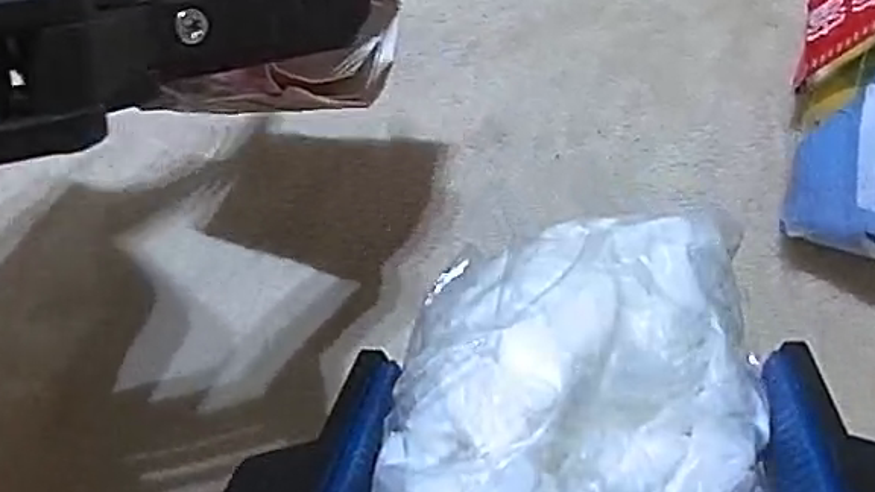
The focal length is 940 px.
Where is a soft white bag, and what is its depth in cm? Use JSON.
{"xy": [564, 477], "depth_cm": 9.8}
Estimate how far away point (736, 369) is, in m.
0.108
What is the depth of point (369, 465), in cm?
9.8
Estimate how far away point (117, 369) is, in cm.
19.8
